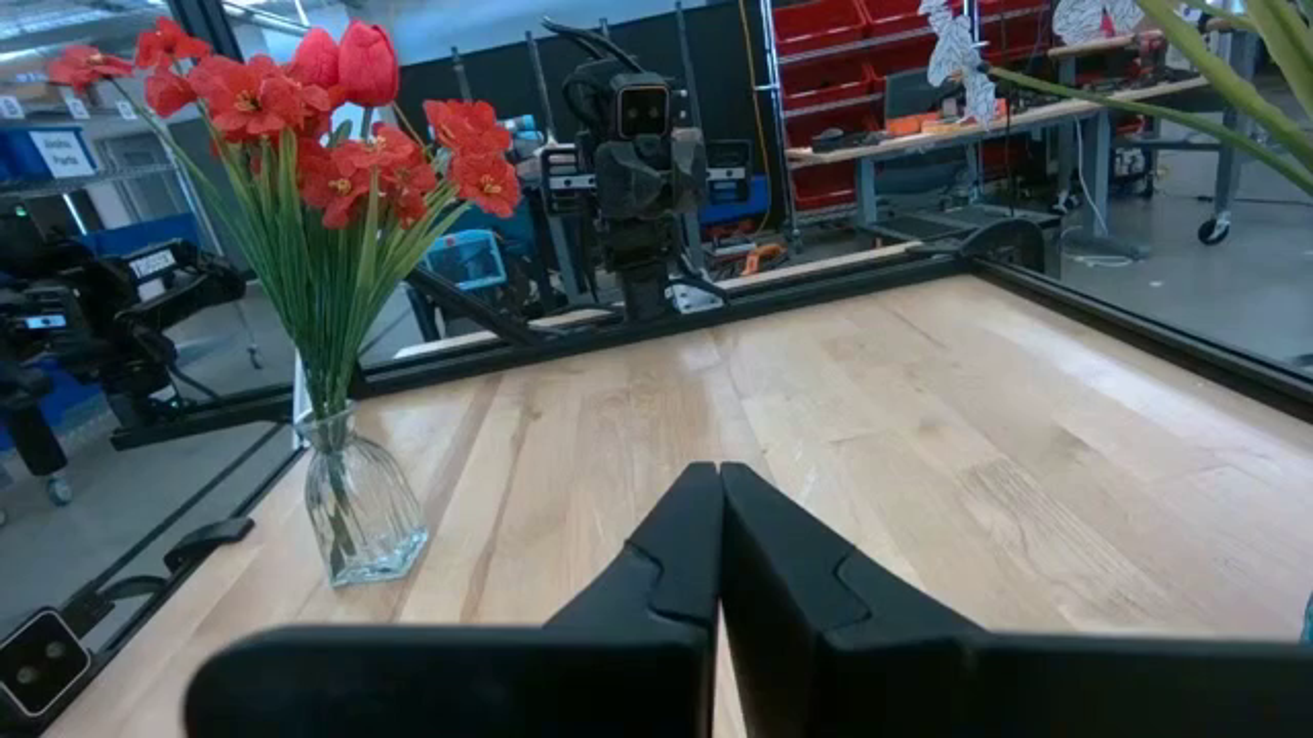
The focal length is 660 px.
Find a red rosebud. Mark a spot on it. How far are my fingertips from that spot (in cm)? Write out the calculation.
Where the fingertips would meet: at (721, 485), depth ≈ 10.9 cm
Red rosebud: at (366, 58), depth ≈ 35.5 cm
Forward = object depth - fingertip depth = 35.5 - 10.9 = 24.6 cm
Right of the fingertips ≈ -16.9 cm
Down from the fingertips ≈ -18.9 cm
Straight-line distance = √(forward² + right² + down²) = √(24.6² + (-16.9)² + (-18.9)²) = 35.3 cm
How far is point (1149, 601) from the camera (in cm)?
29.1
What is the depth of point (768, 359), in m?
0.63
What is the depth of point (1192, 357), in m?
0.46
